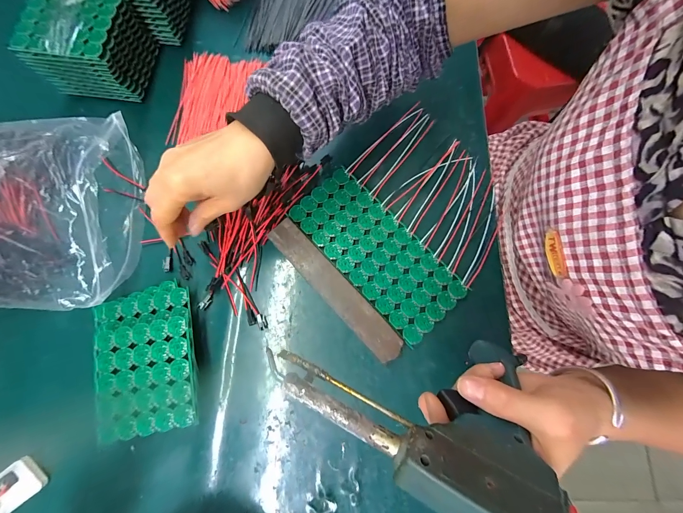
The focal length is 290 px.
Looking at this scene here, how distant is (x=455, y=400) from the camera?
207mm

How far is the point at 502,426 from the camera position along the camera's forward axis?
0.630 ft

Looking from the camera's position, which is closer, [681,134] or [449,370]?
[681,134]

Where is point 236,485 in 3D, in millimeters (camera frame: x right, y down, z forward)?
(-110, 239, 304)

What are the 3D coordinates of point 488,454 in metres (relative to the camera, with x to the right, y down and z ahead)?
(0.087, 0.117, 0.172)

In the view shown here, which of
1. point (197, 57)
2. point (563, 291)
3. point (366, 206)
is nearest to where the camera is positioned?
point (563, 291)

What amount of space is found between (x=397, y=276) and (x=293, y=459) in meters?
0.225

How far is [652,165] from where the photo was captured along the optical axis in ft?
0.638

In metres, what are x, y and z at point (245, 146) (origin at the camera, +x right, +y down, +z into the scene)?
(-0.077, -0.089, 0.234)

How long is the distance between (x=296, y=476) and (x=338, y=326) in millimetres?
158

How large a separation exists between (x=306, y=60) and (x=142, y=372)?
332mm

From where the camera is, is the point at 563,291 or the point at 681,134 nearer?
the point at 681,134

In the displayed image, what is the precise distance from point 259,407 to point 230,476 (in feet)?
0.237

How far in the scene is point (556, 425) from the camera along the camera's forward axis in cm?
18.2

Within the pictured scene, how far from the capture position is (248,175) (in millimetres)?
244

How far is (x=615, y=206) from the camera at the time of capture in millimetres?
202

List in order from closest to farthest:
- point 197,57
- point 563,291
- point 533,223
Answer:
point 563,291 < point 533,223 < point 197,57

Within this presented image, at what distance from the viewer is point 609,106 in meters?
0.204

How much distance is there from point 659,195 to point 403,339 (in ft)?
0.765

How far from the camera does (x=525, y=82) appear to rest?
698 millimetres

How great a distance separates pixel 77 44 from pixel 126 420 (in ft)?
1.402

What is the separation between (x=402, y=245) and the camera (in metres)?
0.350

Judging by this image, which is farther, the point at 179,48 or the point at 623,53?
the point at 179,48
